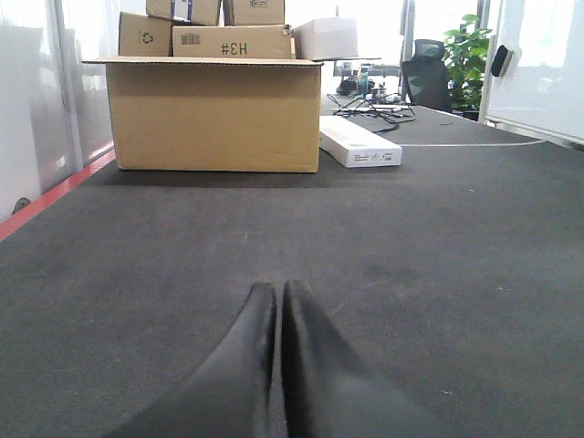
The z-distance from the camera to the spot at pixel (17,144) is eight hundred twenty-five millimetres.
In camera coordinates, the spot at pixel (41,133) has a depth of nine hundred eighteen millimetres.
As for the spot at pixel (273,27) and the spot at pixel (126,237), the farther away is the spot at pixel (273,27).
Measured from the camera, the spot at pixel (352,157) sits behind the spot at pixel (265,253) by four hundred sixty millimetres.
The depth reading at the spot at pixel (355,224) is seven hundred twenty millimetres.
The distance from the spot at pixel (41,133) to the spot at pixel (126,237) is four hundred thirteen millimetres.
